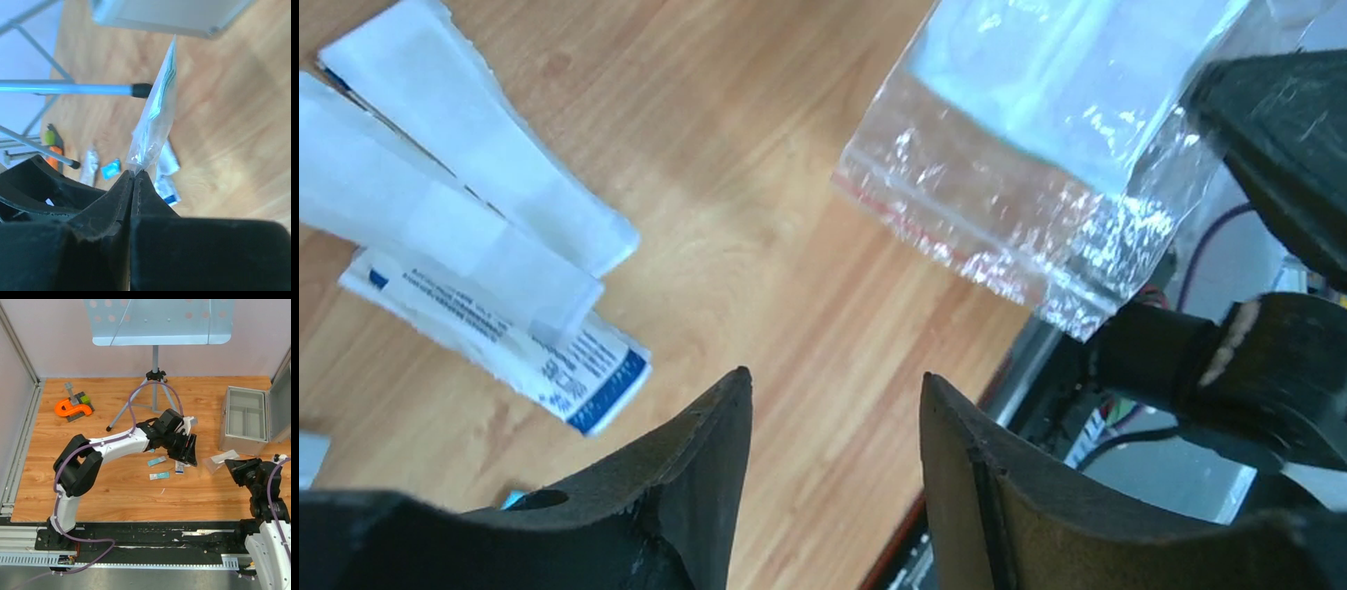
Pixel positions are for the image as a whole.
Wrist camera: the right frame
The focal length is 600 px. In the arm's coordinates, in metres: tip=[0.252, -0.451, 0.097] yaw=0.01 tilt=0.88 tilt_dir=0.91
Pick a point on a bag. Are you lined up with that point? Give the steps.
Bag: pixel (1059, 139)
Where the gripper would land if lowered vertically: (688, 312)
Error right in the picture ≈ 0.052 m
Error up in the picture ≈ 0.059 m
Picture right, in the arm's axes = (cos(yaw), sin(yaw)) = (cos(0.01), sin(0.01)) = (1.000, 0.010)
Picture up, in the arm's axes = (-sin(yaw), cos(yaw)) = (-0.010, 1.000)
Move = error right × picture right + error up × picture up = 0.052 × (1.000, 0.010) + 0.059 × (-0.010, 1.000) = (0.051, 0.060) m
New position = tip + move = (0.252, -0.451) + (0.051, 0.060) = (0.303, -0.391) m
Distance to move = √(0.051² + 0.060²) = 0.079 m
Lined up (within 0.02 m)? 0.079 ≥ 0.02, so no
